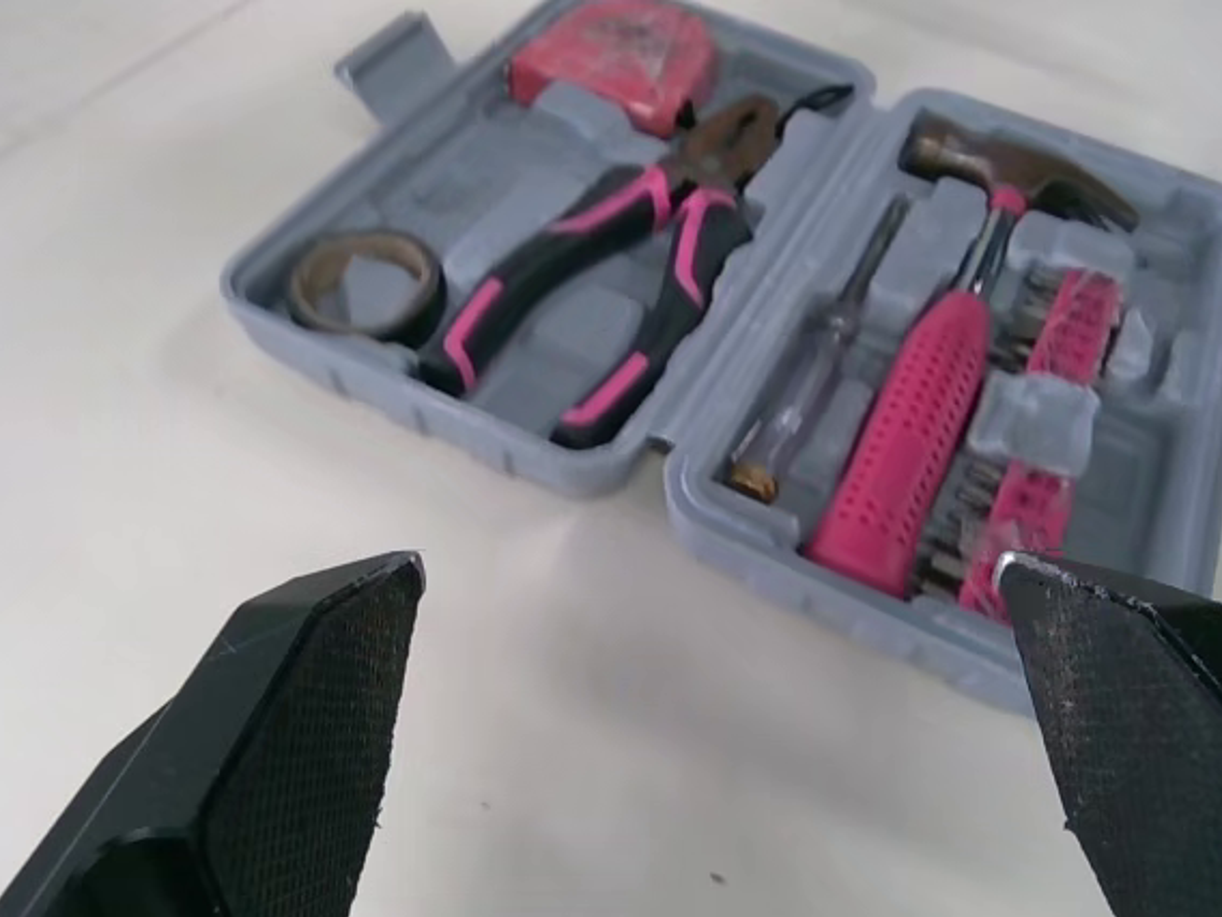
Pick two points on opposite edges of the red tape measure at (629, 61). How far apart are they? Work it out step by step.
True span: about 6.3 cm
Endpoints: (534, 38), (712, 82)
Span in the image = sqrt((712 - 534)^2 + (82 - 38)^2) = 183 px
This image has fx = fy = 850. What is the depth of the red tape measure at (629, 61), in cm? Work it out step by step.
Distance = focal length * true span / span in the image = 850 * 6.3 / 183 = 29.3 cm
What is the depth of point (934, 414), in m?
0.215
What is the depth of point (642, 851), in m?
0.168
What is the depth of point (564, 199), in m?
0.252
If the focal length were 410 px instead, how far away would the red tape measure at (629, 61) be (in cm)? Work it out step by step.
Distance = focal length * true span / span in the image = 410 * 6.3 / 183 = 14.1 cm
